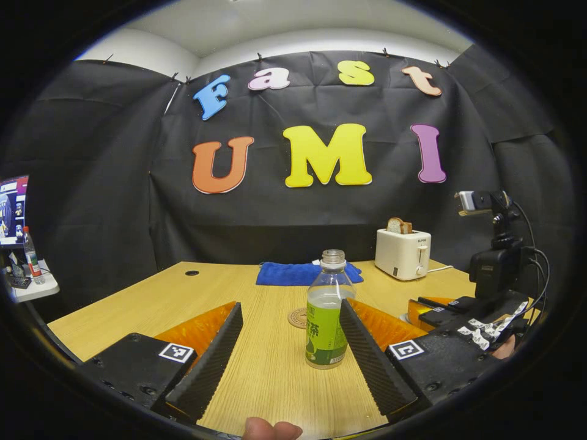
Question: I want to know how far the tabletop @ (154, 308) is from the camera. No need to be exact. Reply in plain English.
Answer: Approximately 0.32 meters.

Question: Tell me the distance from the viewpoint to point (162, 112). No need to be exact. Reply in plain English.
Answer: Close to 0.76 meters.

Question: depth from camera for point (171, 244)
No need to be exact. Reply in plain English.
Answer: 0.74 meters or so.

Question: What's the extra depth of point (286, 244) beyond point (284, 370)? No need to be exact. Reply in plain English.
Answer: Roughly 0.53 meters.

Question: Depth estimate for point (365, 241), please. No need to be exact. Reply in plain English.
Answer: I'd estimate 0.70 meters.

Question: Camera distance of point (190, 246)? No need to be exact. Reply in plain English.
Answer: Looks like 0.75 meters.

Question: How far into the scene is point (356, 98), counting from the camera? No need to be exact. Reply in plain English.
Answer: Depth: 0.69 meters.

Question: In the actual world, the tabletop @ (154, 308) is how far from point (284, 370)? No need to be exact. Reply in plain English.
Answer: Somewhere around 0.33 meters.

